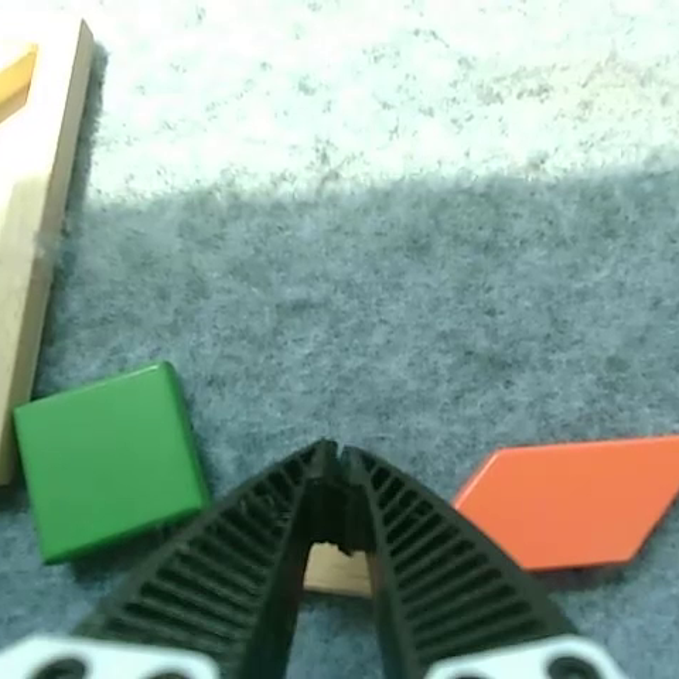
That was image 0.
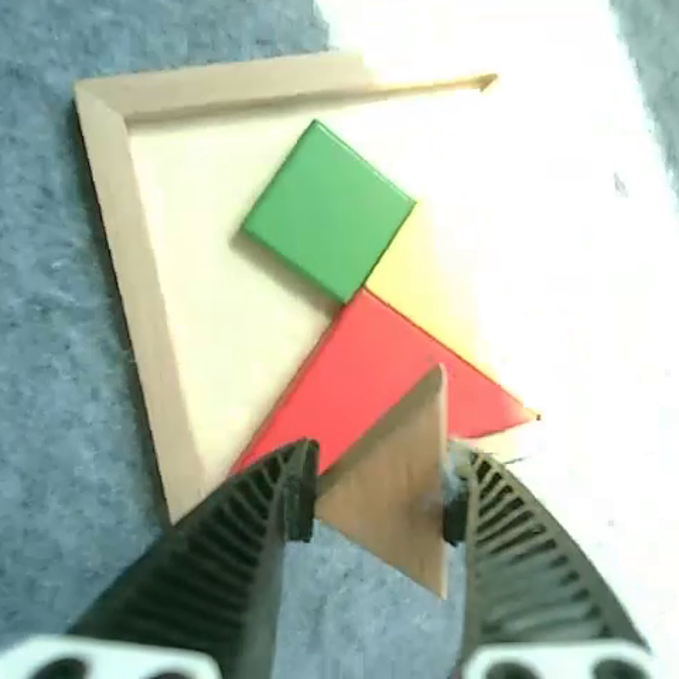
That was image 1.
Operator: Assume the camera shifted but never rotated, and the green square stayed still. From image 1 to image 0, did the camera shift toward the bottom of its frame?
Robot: no
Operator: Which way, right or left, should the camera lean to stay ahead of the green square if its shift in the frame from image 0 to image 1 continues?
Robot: right
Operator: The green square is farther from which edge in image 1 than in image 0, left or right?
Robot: left
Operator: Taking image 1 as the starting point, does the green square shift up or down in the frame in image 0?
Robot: down
